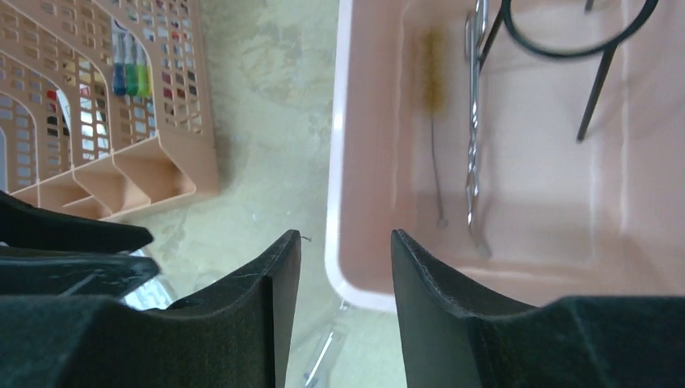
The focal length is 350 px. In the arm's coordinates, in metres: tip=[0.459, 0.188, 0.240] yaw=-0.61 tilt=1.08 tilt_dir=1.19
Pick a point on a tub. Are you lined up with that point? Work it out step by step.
Tub: at (581, 209)
Spot straight below the gripper: (435, 243)
Offset right in the picture: about 0.128 m
Offset up in the picture: about 0.028 m
Picture right, in the arm's axes = (cos(yaw), sin(yaw)) = (cos(-0.61), sin(-0.61)) = (0.820, -0.573)
Picture up, in the arm's axes = (-sin(yaw), cos(yaw)) = (0.573, 0.820)
Move = offset right * picture right + offset up * picture up = 0.128 * (0.820, -0.573) + 0.028 * (0.573, 0.820) = (0.121, -0.050) m
New position = tip + move = (0.459, 0.188) + (0.121, -0.050) = (0.580, 0.138) m
Length of the move = sqrt(0.121^2 + (-0.050)^2) = 0.131 m
Lined up (within 0.02 m)? 0.131 >= 0.02, so no
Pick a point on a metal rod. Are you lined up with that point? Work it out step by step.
Metal rod: at (607, 56)
Spot straight below the gripper: (435, 243)
Offset right in the picture: about 0.128 m
Offset up in the picture: about 0.110 m
Picture right, in the arm's axes = (cos(yaw), sin(yaw)) = (cos(-0.61), sin(-0.61)) = (0.820, -0.573)
Picture up, in the arm's axes = (-sin(yaw), cos(yaw)) = (0.573, 0.820)
Move = offset right * picture right + offset up * picture up = 0.128 * (0.820, -0.573) + 0.110 * (0.573, 0.820) = (0.168, 0.017) m
New position = tip + move = (0.459, 0.188) + (0.168, 0.017) = (0.627, 0.205) m
Length of the move = sqrt(0.168^2 + 0.017^2) = 0.169 m
Lined up (within 0.02 m)? 0.169 >= 0.02, so no
